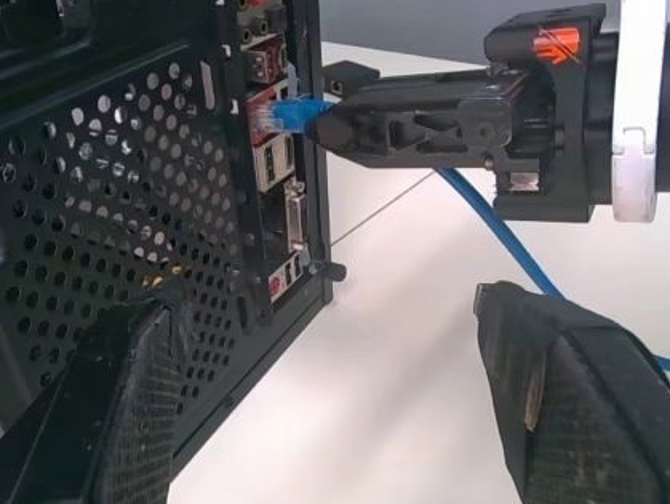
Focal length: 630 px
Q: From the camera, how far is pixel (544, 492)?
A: 8.1cm
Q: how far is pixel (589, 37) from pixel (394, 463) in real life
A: 17.3cm
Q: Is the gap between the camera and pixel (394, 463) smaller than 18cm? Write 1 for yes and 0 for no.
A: 0
